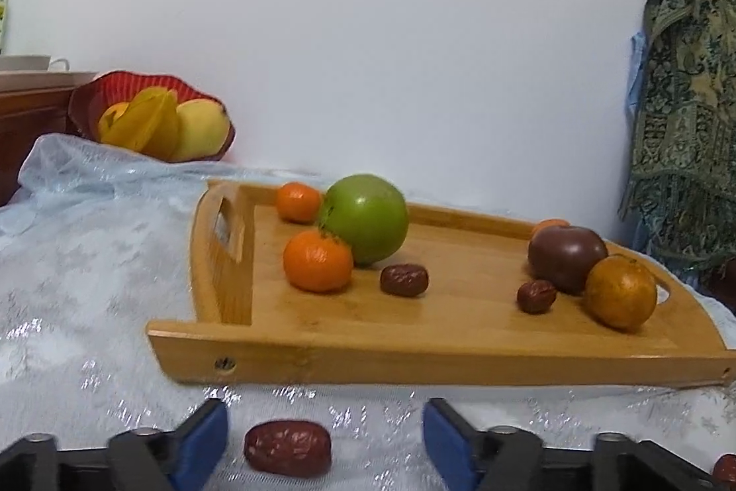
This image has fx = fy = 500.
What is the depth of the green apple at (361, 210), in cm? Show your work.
True size ≈ 5.9 cm
Edge pixels: (334, 183), (398, 248)
Size in pixels = √((398 - 334)² + (248 - 183)²) = 91 px
Distance from the camera = focal length · true size / size in pixels = 500 · 5.9 / 91 = 32.4 cm
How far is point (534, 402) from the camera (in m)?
0.227
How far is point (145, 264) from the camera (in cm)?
29.5
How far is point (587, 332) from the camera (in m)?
0.292
